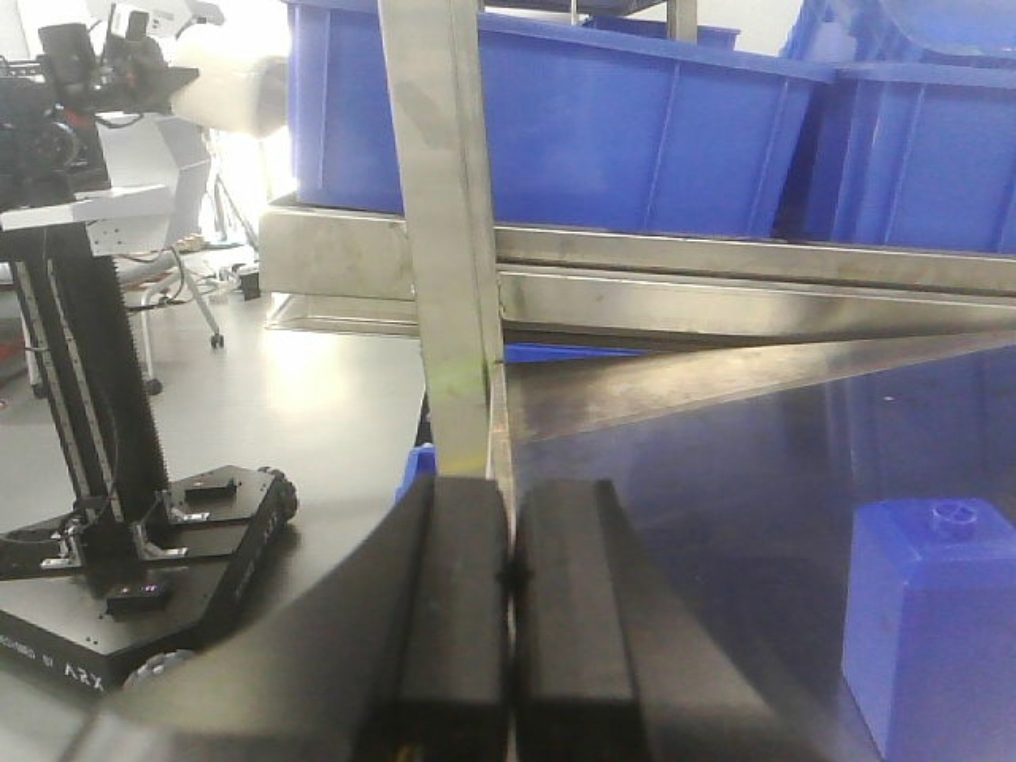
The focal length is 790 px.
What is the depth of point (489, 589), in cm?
8.7
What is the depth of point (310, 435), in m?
2.166
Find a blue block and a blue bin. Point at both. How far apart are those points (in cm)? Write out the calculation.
Blue block: pixel (929, 665), depth ≈ 23.5 cm
Blue bin: pixel (915, 162), depth ≈ 64.2 cm
Gap across the image ≈ 32.5 cm
Depth gap = 64.2 - 23.5 = 40.7 cm
Distance = √(gap across the image² + depth gap²) = √(32.5² + 40.7²) = 52.1 cm
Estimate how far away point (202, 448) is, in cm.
212.2
